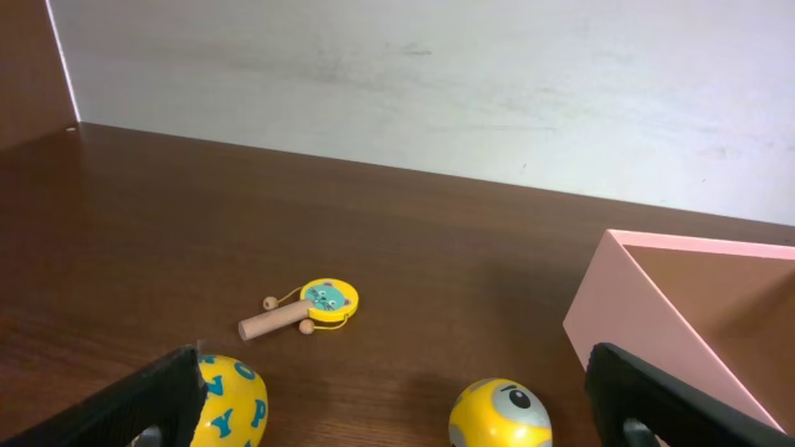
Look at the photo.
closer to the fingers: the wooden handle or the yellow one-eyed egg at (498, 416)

yellow one-eyed egg

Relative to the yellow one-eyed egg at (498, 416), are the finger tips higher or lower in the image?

higher

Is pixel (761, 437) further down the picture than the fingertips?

yes

